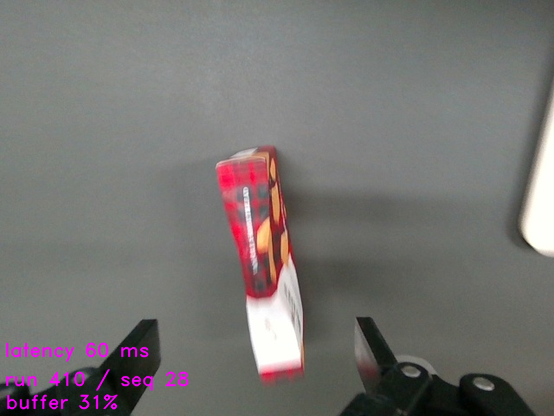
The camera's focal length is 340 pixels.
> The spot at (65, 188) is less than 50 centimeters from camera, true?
Yes
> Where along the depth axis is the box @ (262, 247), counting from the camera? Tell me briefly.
It's roughly 28.5 centimeters from the lens.
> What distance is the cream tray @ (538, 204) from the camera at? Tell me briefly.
The depth is 37.2 centimeters.
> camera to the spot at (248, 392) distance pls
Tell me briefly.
Around 44.5 centimeters.
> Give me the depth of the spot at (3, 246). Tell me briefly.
I'd estimate 39.5 centimeters.
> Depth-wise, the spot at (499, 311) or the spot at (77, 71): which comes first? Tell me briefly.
It's the spot at (77, 71).
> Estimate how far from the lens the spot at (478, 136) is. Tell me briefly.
35.7 centimeters, roughly.
